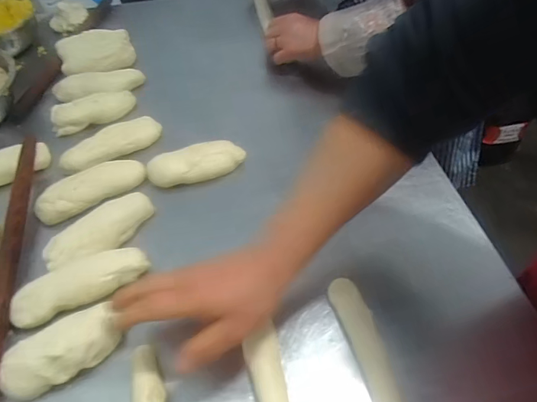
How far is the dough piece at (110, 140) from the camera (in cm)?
62.0
